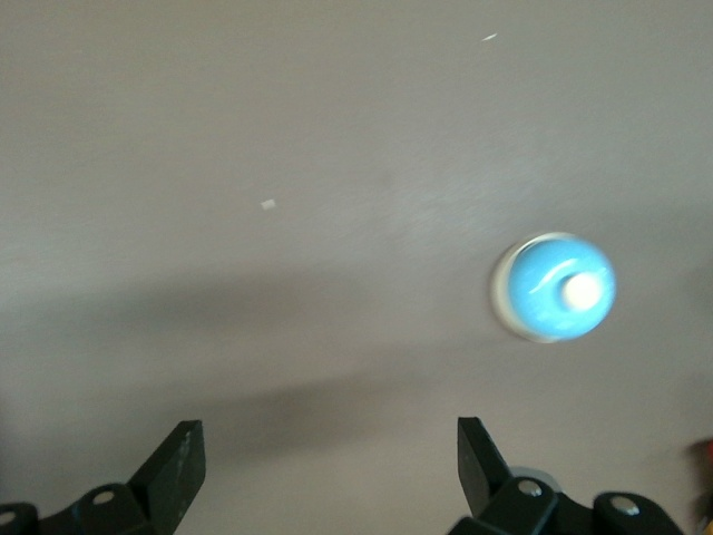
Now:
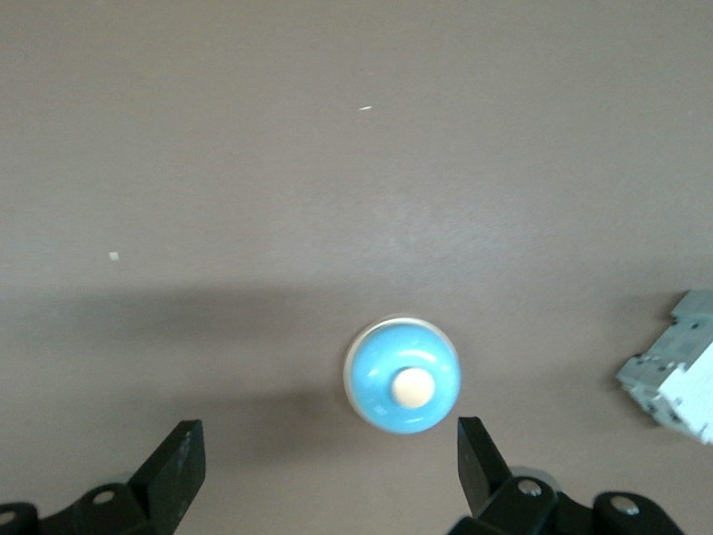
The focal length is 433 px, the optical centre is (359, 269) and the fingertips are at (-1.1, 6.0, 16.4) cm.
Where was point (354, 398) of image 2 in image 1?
[515, 313]
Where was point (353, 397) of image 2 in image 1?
[514, 312]
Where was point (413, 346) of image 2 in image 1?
[571, 256]
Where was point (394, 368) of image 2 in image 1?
[558, 278]
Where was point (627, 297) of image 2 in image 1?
out of view
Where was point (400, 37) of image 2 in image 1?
out of view
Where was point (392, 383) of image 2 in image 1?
[562, 291]
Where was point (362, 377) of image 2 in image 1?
[524, 292]
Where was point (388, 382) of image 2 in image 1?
[555, 291]
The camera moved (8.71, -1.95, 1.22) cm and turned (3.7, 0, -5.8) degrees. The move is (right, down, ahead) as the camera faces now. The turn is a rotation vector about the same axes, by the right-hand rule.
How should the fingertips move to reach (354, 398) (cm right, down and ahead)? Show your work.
Match in image 1: (515, 313)
Lens distortion: small
With the camera's turn undone = (515, 313) rotated by (-3.7, 0, 5.8) degrees = (510, 357)
Parallax in x = 510 - 354 = 156 px
Pixels from centre = 510 - 359 = 151 px
Depth = (focal length · move right - pixels from centre · move ahead) / parallax = (433 · 8.71 - 151 · 1.22) / 156 = (3771.43 - 184.22) / 156 = 3587.21 / 156 = 23.0 cm
Right of the camera = (x - centre x) · depth / focal length = (354 - 359) · 23.0 / 433 = -0.3 cm
Down from the camera = (y - centre y) · depth / focal length = (398 - 269) · 23.0 / 433 = 6.9 cm
Offset = (right, down, depth) - fingertips = (-0.3, 6.9, 23.0) - (-1.1, 6.0, 16.4) = (0.8, 0.9, 6.6) cm
Between the fingers? no
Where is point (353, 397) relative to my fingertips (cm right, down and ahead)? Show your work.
Match in image 1: (514, 312)
Lens distortion: small
With the camera's turn undone = (514, 312) rotated by (-3.7, 0, 5.8) degrees = (509, 356)
Parallax in x = 509 - 353 = 156 px
Pixels from centre = 509 - 359 = 150 px
Depth = (focal length · move right - pixels from centre · move ahead) / parallax = (433 · 8.71 - 150 · 1.22) / 156 = (3771.43 - 183) / 156 = 3588.43 / 156 = 23.0 cm
Right of the camera = (x - centre x) · depth / focal length = (353 - 359) · 23.0 / 433 = -0.3 cm
Down from the camera = (y - centre y) · depth / focal length = (397 - 269) · 23.0 / 433 = 6.8 cm
Offset = (right, down, depth) - fingertips = (-0.3, 6.8, 23.0) - (-1.1, 6.0, 16.4) = (0.8, 0.8, 6.6) cm
Between the fingers? no
